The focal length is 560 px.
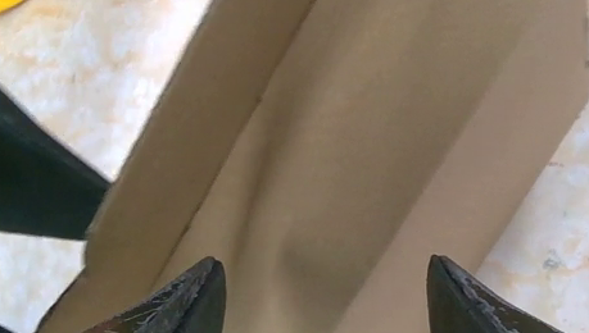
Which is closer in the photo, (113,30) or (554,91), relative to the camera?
(554,91)

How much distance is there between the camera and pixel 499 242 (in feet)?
1.02

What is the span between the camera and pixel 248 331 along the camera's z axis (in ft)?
0.56

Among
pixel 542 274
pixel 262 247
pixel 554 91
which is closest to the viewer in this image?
pixel 262 247

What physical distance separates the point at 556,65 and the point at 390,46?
0.07 metres

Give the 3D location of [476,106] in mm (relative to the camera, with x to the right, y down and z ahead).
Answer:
(50, -16, 149)

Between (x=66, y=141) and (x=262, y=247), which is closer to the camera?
(x=262, y=247)

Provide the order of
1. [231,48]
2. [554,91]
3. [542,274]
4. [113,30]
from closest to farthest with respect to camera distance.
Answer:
[231,48] < [554,91] < [542,274] < [113,30]

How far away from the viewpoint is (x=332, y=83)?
0.543ft

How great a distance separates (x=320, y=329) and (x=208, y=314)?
0.154ft

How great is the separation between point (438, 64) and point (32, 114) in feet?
1.63

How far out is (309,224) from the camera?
165 mm

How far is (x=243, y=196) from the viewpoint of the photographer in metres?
0.17

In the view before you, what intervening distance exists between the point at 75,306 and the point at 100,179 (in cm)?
3.6

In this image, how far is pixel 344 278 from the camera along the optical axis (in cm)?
16.0

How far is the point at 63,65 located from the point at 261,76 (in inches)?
17.08

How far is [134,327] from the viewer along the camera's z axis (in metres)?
0.10

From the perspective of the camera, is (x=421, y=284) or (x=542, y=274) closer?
(x=421, y=284)

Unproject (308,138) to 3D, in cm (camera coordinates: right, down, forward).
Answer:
(0.5, -0.8, 16.7)

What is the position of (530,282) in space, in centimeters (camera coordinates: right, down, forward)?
(13.2, 6.5, 29.8)

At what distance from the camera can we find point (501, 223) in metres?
0.28

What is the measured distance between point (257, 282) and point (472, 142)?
3.06 inches

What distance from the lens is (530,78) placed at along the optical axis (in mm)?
172
